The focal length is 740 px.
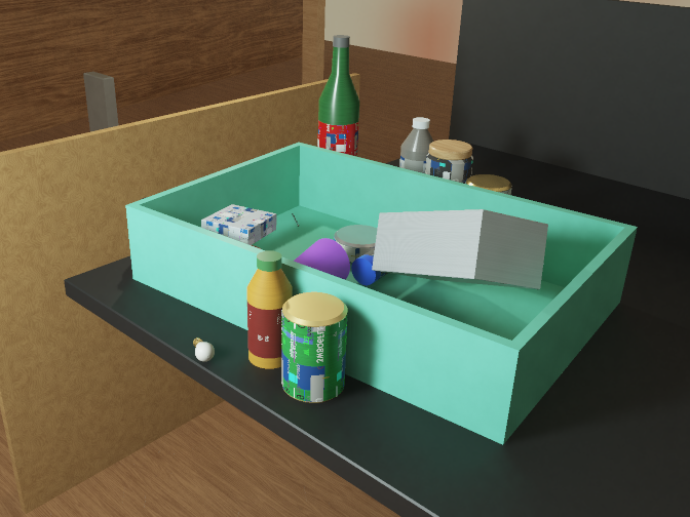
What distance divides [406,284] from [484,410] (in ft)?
1.127

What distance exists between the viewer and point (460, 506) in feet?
2.350

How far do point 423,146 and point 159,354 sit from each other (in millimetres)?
625

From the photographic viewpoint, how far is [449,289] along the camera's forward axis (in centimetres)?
110.5

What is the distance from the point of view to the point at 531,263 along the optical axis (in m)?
0.939

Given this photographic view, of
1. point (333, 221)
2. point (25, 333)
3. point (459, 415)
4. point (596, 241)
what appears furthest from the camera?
point (25, 333)

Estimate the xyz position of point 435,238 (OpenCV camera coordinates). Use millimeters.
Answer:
(117, -26, 961)

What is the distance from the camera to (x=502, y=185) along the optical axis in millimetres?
1206

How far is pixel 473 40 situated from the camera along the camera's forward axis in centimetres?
168.7

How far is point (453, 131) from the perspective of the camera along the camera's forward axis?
5.906 ft

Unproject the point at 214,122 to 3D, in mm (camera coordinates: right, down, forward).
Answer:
(-291, -302, 1629)

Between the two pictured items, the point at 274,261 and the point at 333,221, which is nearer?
the point at 274,261

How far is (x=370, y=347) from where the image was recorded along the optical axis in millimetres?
865

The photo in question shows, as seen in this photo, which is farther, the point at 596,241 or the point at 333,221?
the point at 333,221

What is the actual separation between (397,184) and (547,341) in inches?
18.96

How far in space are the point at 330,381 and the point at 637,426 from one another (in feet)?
1.133

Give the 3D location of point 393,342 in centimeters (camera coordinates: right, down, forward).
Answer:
(5.5, 9.5, 84.0)

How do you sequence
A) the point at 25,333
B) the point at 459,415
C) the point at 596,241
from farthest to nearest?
the point at 25,333
the point at 596,241
the point at 459,415

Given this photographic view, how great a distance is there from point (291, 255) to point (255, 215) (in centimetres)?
12.3

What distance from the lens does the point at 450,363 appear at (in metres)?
0.804

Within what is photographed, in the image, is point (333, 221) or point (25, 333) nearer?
point (333, 221)

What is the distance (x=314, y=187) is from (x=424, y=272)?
1.418 ft

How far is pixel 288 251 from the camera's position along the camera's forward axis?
1.201 metres
